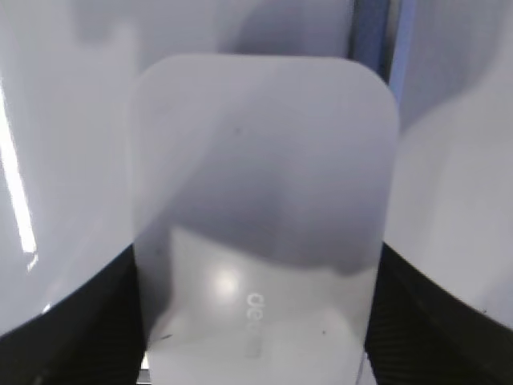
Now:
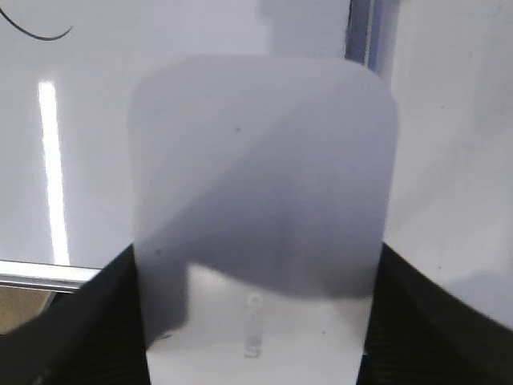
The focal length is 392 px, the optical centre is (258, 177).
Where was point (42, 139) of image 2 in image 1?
out of view
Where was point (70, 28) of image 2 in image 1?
out of view
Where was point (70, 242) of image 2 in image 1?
out of view
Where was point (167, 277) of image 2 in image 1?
moved
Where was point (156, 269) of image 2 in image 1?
moved
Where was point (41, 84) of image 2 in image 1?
out of view
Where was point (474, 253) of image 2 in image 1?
out of view
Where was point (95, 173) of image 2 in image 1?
out of view
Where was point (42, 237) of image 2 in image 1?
out of view
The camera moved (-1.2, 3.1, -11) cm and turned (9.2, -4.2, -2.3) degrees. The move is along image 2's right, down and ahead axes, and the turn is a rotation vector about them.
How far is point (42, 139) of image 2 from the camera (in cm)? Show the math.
Same point in image 1: out of view, so can't triangulate
Estimated depth ≈ 27.0 cm
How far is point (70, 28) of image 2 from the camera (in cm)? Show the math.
Same point in image 1: out of view, so can't triangulate
Estimated depth ≈ 25.0 cm
